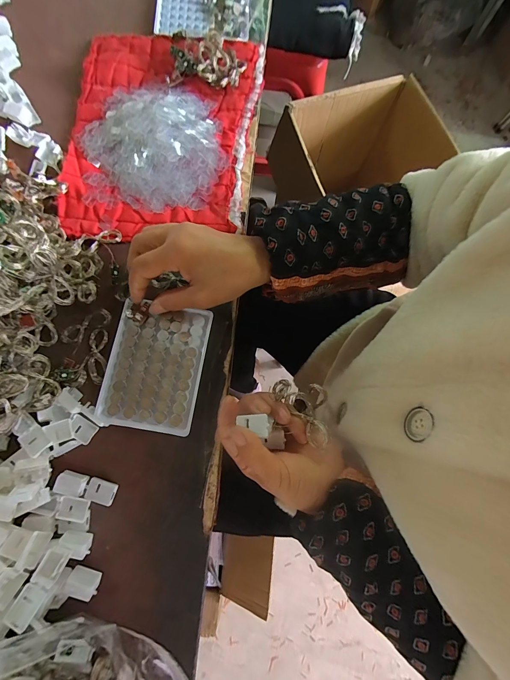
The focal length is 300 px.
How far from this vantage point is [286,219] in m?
0.26

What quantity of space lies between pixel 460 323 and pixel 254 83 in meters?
0.41

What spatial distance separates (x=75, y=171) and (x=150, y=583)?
45.1 centimetres

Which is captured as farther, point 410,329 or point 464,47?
point 464,47

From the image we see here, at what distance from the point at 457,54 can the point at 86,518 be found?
2.15 meters

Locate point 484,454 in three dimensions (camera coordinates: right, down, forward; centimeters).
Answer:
(12.7, 6.3, 16.3)

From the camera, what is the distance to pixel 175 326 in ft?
1.01

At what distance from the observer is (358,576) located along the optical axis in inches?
9.42

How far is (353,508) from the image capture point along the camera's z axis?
24.1 centimetres

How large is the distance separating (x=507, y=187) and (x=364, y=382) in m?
0.18

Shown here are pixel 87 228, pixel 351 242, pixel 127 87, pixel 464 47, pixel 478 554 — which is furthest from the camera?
pixel 464 47

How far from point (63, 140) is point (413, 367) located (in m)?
0.47

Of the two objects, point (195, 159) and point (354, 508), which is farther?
point (195, 159)

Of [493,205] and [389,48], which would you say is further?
[389,48]

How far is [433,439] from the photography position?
19.3 cm

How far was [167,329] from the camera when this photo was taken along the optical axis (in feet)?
1.01

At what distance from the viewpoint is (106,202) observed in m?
0.35

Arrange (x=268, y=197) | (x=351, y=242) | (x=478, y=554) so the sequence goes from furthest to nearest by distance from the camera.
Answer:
(x=268, y=197) → (x=351, y=242) → (x=478, y=554)

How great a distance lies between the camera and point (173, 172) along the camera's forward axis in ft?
1.17

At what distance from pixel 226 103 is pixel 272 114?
1.18 metres

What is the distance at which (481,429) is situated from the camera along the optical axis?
0.547 ft

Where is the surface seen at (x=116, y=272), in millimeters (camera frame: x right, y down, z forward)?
(-153, -75, 325)

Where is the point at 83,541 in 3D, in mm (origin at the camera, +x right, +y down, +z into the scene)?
(-157, 185, 271)
